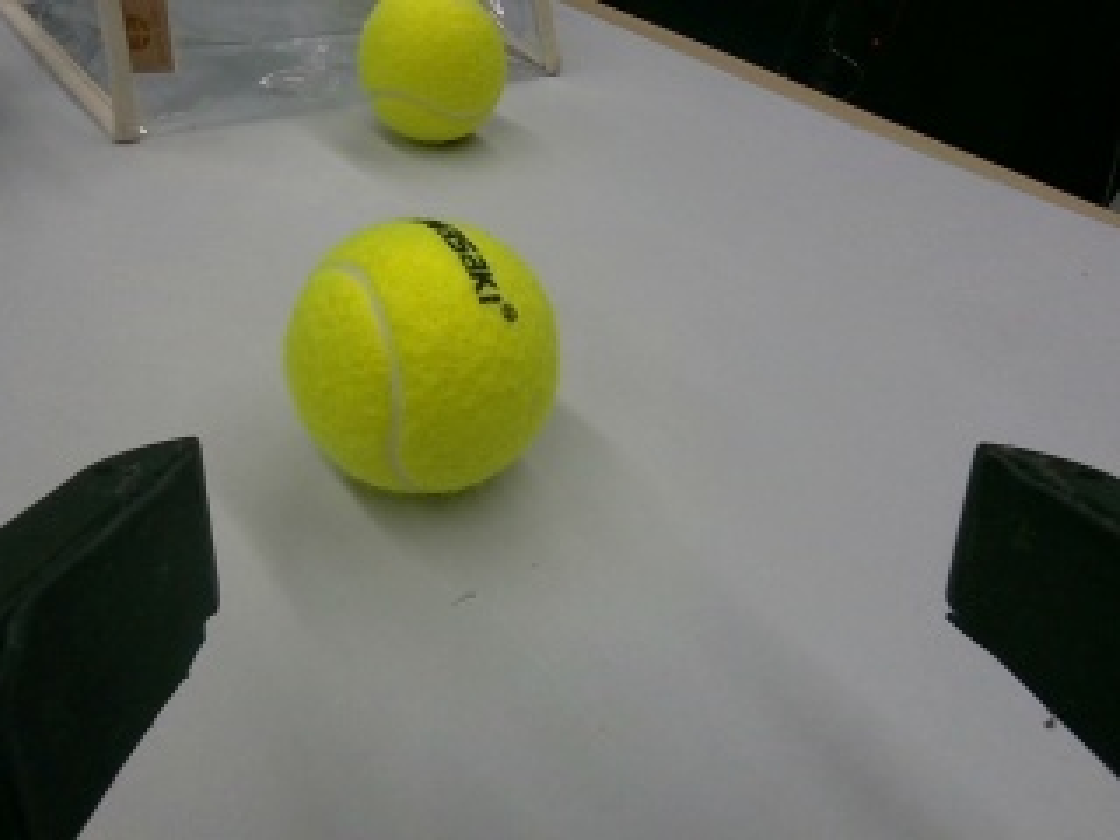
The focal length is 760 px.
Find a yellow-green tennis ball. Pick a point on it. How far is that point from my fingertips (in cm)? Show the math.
Where the fingertips would meet: pixel (576, 463), depth: about 11.2 cm
Yellow-green tennis ball: pixel (432, 54), depth: about 31.3 cm
Ahead = object depth - fingertip depth = 31.3 - 11.2 = 20.1 cm
Right of the fingertips: about -4.4 cm
Down from the fingertips: about -15.7 cm
Total distance = sqrt(ahead^2 + right^2 + down^2) = sqrt(20.1^2 + (-4.4)^2 + (-15.7)^2) = 25.9 cm
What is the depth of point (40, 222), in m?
0.277
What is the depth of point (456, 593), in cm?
17.9
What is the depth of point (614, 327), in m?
0.265
